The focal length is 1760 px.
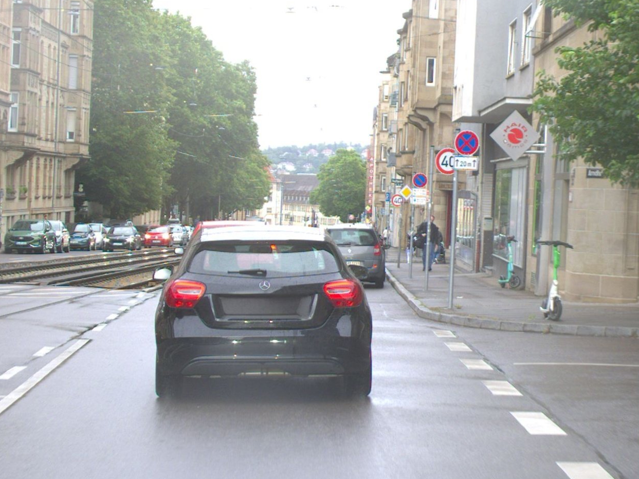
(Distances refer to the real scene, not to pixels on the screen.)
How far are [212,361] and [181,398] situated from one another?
0.42 meters

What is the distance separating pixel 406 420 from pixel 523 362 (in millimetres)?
5741

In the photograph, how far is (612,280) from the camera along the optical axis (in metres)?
31.7

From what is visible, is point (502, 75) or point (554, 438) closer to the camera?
point (554, 438)

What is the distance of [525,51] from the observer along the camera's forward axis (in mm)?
46856

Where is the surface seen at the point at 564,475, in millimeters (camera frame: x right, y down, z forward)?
(1391, 1329, 9969)

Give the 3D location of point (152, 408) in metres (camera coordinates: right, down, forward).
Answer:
(-1.26, 1.27, 13.34)

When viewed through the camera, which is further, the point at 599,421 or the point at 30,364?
the point at 30,364

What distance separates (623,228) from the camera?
31.5 meters

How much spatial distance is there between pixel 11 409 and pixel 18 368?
3.71 m

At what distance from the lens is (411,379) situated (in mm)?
16049

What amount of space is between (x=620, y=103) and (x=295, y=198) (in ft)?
35.2

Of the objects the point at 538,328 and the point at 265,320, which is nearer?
the point at 265,320

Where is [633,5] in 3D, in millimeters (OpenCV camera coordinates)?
(4113, -3053, 22997)

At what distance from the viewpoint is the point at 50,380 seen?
15.9 meters

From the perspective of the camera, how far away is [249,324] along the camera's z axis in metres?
13.6

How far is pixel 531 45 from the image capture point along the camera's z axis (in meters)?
46.8

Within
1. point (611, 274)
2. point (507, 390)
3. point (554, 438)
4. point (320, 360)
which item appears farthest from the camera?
point (611, 274)

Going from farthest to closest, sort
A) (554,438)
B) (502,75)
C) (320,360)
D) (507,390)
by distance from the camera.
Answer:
(502,75) → (507,390) → (320,360) → (554,438)

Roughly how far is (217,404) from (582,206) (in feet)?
70.4

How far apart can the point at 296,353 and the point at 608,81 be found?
1155 centimetres

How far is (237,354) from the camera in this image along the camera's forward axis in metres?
13.5

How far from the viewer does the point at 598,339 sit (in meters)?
22.1
